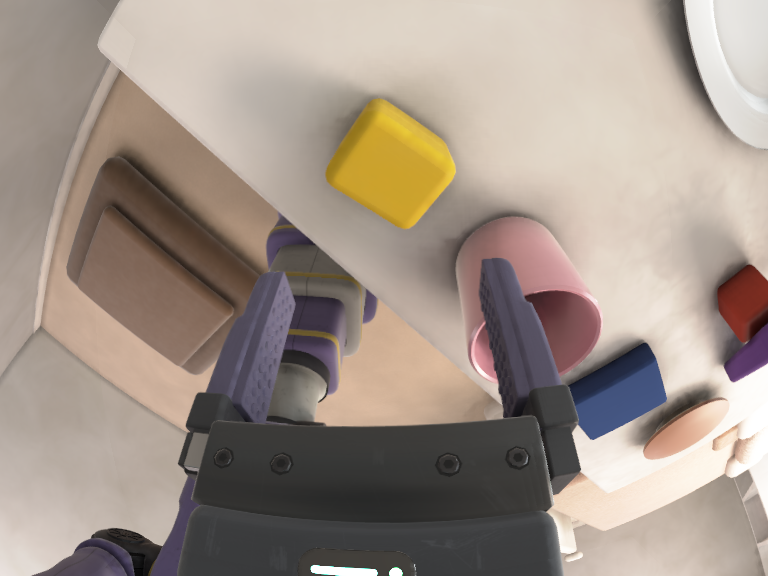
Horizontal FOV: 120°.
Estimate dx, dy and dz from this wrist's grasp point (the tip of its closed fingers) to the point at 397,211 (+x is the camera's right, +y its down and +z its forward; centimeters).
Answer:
(0.8, -4.0, 6.8)

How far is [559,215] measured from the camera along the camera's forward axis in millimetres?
257

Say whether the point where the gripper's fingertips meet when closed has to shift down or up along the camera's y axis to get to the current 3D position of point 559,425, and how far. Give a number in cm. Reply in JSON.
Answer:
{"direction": "down", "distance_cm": 3.3}

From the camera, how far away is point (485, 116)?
8.53 inches

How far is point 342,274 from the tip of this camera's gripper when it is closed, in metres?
0.578

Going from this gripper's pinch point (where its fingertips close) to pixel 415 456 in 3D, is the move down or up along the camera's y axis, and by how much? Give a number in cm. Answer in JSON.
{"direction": "down", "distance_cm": 3.3}

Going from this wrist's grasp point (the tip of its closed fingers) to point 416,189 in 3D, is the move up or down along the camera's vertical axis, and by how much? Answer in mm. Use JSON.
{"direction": "up", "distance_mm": 50}

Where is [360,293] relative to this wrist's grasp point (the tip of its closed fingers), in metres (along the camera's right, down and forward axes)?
(-0.045, 0.013, 0.580)

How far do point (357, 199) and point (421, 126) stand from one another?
0.212 ft

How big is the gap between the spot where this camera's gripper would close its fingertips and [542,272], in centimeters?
11.2

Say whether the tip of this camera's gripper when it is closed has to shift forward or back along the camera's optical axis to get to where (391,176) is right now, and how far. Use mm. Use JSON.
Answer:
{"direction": "forward", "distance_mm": 55}

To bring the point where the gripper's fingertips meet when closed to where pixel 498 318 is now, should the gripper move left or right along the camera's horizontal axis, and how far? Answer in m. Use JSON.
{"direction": "right", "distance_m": 0.033}

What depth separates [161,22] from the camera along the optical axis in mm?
174

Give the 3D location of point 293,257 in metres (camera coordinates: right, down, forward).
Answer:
(-0.187, -0.063, 0.742)

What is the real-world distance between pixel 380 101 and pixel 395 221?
0.240 ft

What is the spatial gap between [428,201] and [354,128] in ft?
0.183

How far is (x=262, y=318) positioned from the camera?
4.32 inches

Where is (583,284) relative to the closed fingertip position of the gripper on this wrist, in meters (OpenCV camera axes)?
(0.119, 0.000, 0.067)

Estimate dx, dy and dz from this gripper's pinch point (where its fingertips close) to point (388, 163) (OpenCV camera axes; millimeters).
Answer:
(3, -62, 51)

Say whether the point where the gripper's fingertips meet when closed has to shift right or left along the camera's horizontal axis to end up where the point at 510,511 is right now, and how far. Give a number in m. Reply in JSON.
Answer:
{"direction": "right", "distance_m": 0.022}
